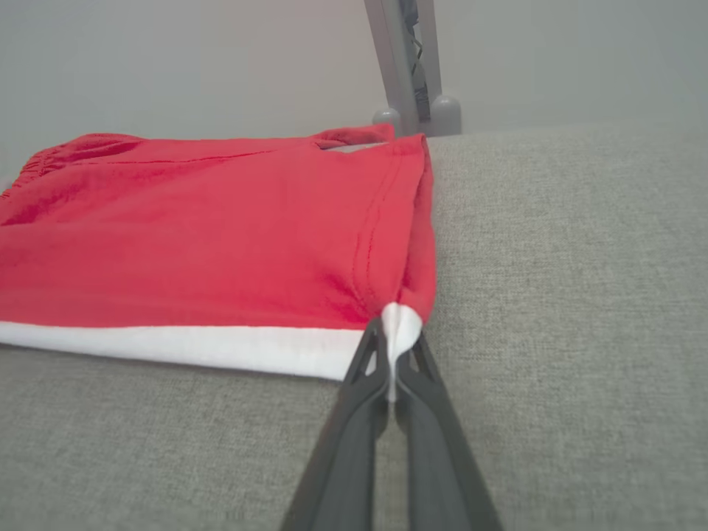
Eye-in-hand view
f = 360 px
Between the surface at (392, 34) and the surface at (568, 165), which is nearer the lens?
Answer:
The surface at (568, 165)
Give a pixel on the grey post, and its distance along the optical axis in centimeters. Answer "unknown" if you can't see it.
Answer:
(401, 68), 43.4 centimetres
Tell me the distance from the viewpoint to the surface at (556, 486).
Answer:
~9.0 centimetres
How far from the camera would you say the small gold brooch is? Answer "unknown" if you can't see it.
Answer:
unknown
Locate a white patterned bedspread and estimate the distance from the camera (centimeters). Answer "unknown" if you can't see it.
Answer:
unknown
